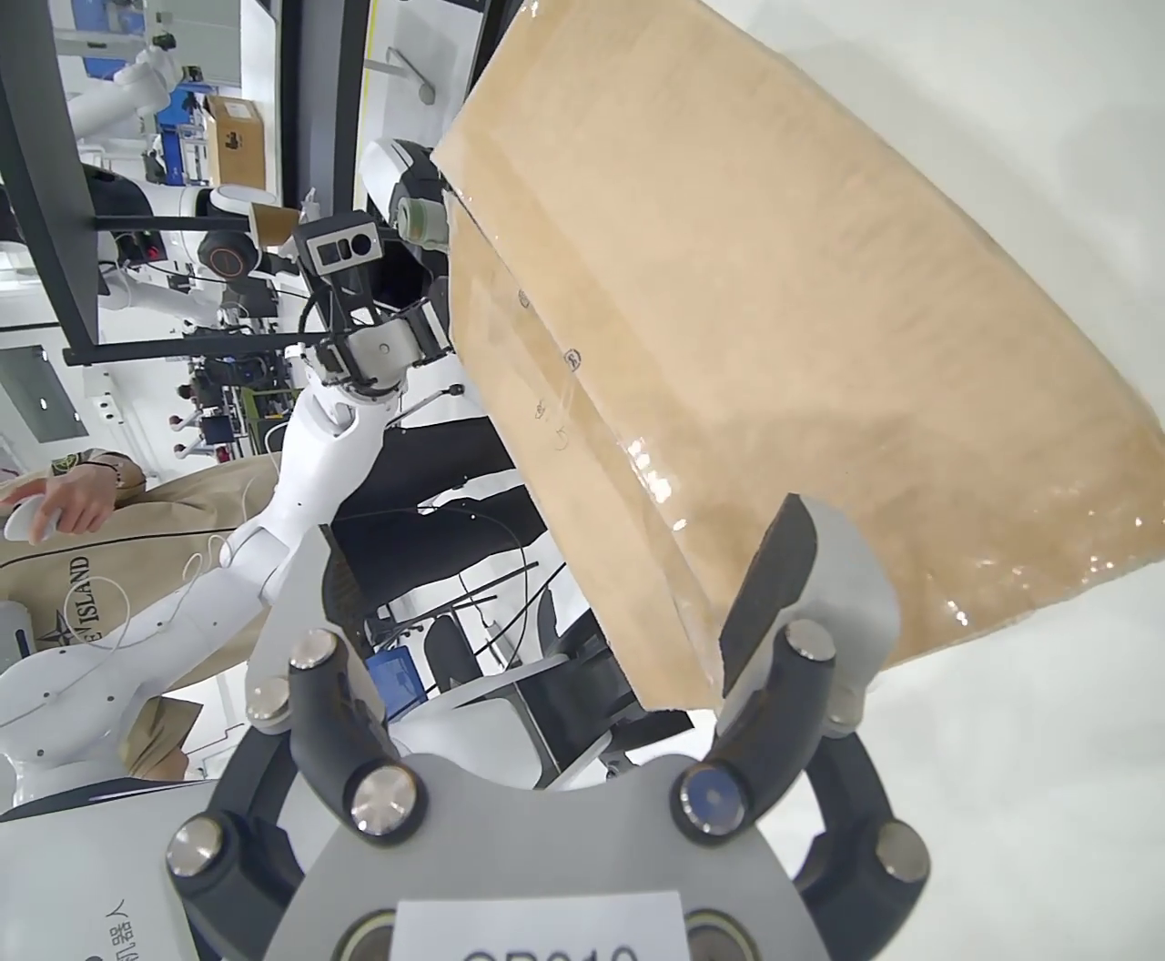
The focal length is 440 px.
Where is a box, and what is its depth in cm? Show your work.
Pixel: (232, 121)
Endpoints: (207, 143), (263, 141)
Apparent size = sqrt((263 - 207)^2 + (143 - 141)^2) = 56 px
Real size ≈ 16.4 cm
Depth = focal length * real size / apparent size = 440 * 16.4 / 56 = 128.9 cm
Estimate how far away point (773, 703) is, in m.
0.07
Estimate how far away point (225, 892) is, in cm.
5.4
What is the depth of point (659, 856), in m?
0.05
